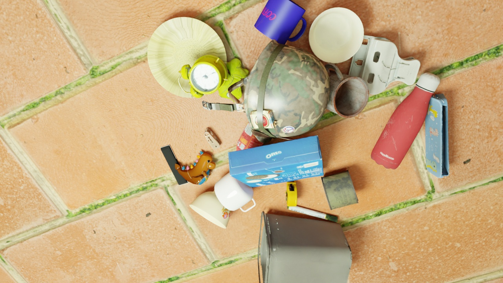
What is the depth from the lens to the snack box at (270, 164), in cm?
85.2
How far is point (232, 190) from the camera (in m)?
0.927
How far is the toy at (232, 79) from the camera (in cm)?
86.7
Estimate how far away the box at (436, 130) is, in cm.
87.3
